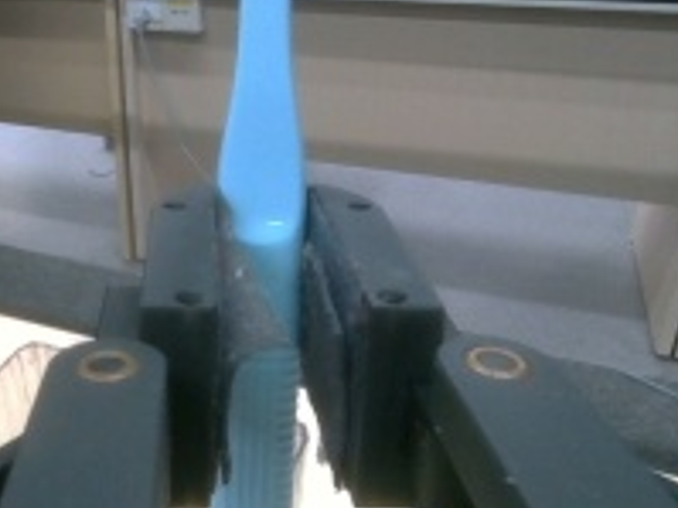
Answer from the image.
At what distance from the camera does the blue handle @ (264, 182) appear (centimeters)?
10.3
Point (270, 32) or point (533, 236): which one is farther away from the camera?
point (533, 236)
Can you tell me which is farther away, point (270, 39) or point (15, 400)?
point (15, 400)
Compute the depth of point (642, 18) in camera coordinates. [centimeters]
126.5
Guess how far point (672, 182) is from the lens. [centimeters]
140.8
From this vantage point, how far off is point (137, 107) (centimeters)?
157.6
